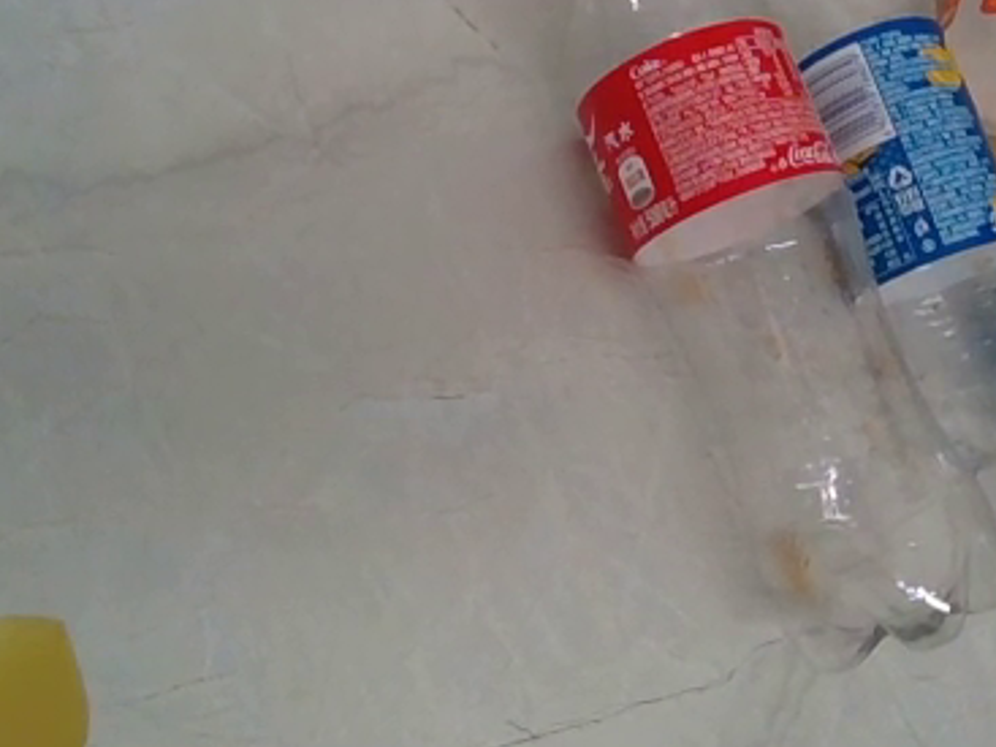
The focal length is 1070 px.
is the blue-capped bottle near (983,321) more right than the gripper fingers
Yep

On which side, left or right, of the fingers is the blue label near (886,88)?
Relative to the end effector, the blue label near (886,88) falls on the right.

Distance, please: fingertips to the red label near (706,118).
The distance separating the red label near (706,118) from the fingertips is 19cm.

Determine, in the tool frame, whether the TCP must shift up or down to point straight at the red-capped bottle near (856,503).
To aim directly at the red-capped bottle near (856,503), the end effector must shift, in its own frame, down.

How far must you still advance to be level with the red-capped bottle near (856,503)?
The gripper's remaining advance to be level with the red-capped bottle near (856,503) is 15cm.

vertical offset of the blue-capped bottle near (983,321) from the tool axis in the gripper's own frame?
For the arm to point straight at the blue-capped bottle near (983,321), its up/down shift in the tool frame is 8cm down.

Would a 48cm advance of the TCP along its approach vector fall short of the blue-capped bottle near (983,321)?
Nope

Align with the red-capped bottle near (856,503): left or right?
The red-capped bottle near (856,503) is positioned to the gripper's right.

